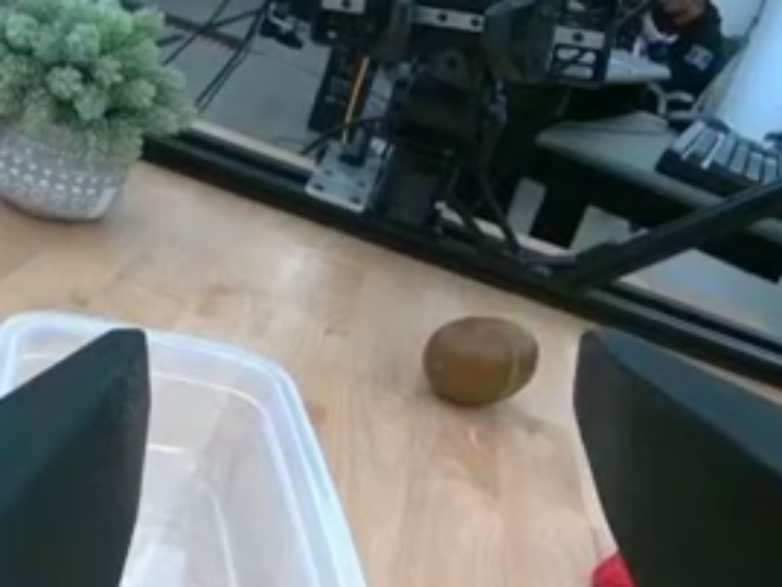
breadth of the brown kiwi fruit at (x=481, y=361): 6.3 cm
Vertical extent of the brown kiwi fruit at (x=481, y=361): 4.2 cm
